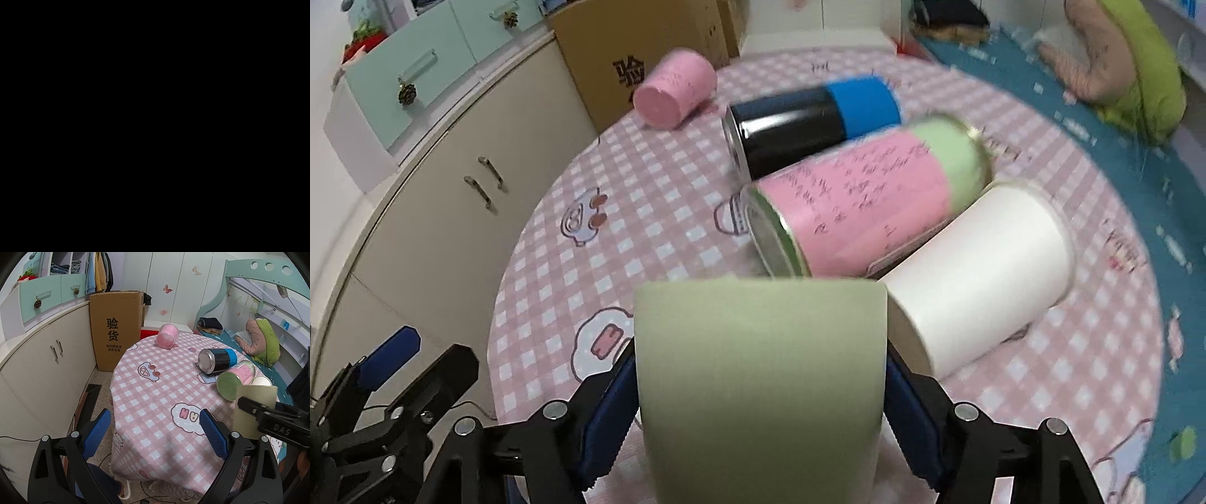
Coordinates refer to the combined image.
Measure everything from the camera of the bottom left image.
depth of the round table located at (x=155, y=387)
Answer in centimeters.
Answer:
23.6 centimeters
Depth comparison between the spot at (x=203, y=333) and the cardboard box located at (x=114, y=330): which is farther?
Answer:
The spot at (x=203, y=333)
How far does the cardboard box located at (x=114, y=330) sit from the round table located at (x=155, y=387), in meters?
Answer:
0.881 meters
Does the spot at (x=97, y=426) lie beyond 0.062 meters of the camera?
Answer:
Yes
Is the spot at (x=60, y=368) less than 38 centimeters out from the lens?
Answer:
No
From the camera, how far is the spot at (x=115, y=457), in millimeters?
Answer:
224 millimeters
